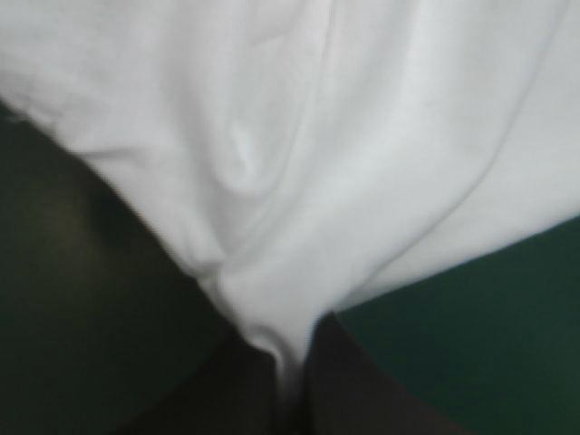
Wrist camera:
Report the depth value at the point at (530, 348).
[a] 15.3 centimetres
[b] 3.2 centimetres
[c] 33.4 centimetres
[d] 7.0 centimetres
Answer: [a]
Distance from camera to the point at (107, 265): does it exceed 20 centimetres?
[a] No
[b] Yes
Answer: [a]
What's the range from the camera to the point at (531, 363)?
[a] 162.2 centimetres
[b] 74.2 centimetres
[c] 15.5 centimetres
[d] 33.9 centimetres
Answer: [c]
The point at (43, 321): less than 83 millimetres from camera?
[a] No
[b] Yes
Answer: [a]
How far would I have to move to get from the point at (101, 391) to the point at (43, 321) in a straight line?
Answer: 2.9 centimetres
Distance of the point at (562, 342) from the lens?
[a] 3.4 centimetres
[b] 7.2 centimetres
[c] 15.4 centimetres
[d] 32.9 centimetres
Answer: [c]
